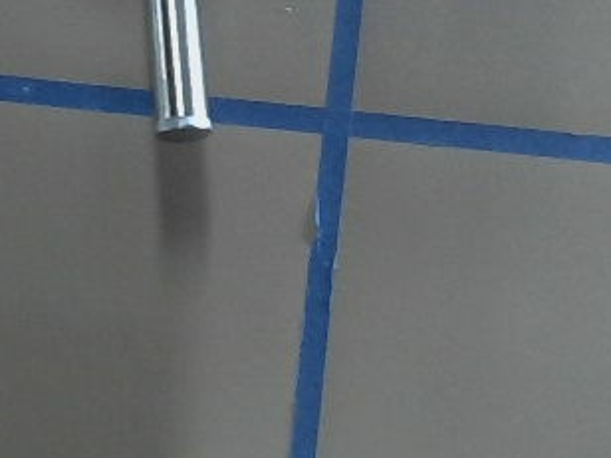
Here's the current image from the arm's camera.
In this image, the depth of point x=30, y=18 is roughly 34.0 cm.
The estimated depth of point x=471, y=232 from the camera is 34.4 cm.
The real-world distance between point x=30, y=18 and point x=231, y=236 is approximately 11.2 cm.
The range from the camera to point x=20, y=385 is 33.6 cm.
